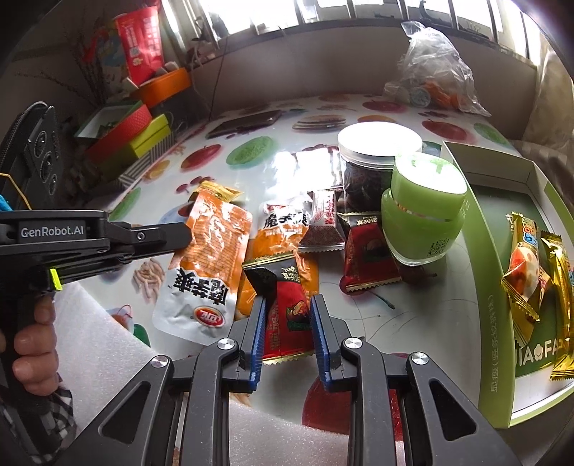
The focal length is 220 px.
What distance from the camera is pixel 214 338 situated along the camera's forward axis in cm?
12.6

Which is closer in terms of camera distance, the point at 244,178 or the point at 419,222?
the point at 419,222

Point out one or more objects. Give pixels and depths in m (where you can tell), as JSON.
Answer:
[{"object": "box", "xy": [498, 286]}, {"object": "green jar", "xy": [423, 215], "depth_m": 0.105}, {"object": "snack packets", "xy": [211, 251], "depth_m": 0.152}]

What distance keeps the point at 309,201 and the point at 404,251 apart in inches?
4.12

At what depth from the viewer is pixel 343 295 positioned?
0.140 meters

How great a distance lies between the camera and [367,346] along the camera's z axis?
73mm

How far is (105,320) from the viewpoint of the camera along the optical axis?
0.169 m

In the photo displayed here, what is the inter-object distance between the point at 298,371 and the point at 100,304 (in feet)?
0.803

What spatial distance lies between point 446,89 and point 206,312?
0.544 m

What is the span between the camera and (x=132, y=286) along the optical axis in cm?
19.6

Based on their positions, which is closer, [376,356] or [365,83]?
[376,356]

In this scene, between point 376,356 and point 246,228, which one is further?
point 246,228

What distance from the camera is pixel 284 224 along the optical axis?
0.183 metres

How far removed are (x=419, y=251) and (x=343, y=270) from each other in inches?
2.16

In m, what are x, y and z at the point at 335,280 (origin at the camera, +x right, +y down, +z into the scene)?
(0.034, 0.025, 0.149)

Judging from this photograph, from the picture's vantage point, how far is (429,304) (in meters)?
0.118

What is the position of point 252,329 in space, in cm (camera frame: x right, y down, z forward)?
(-1.4, 3.7, 8.8)

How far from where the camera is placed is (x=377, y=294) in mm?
134
